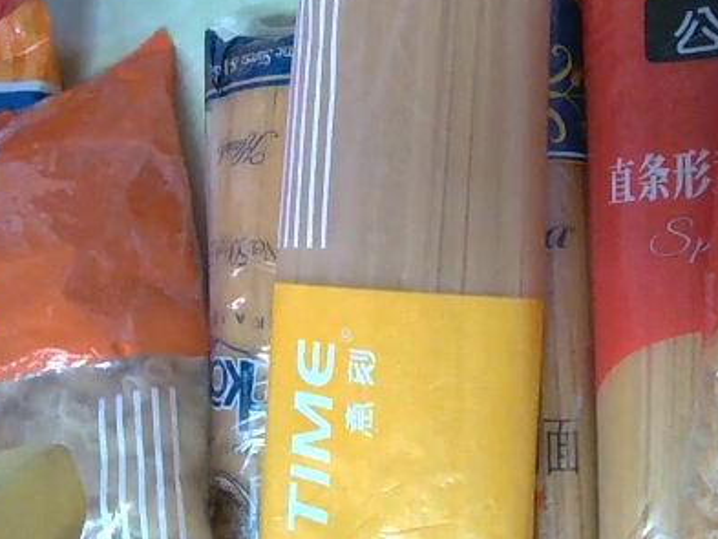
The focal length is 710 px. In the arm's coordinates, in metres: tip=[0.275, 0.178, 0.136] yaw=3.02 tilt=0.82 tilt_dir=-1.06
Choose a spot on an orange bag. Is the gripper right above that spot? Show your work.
Orange bag: pixel (19, 293)
Where the gripper would land: (637, 405)
Offset right in the picture ~ -0.195 m
Offset up in the picture ~ 0.034 m
Picture right, in the arm's axes = (cos(yaw), sin(yaw)) = (cos(3.02), sin(3.02)) = (-0.993, 0.121)
Picture up, in the arm's axes = (-sin(yaw), cos(yaw)) = (-0.121, -0.993)
Move = offset right * picture right + offset up * picture up = -0.195 * (-0.993, 0.121) + 0.034 * (-0.121, -0.993) = (0.190, -0.057) m
New position = tip + move = (0.275, 0.178) + (0.190, -0.057) = (0.465, 0.121) m
Distance to move = sqrt(0.190**2 + (-0.057)**2) = 0.198 m
Lined up (within 0.02 m)? 0.198 >= 0.02, so no
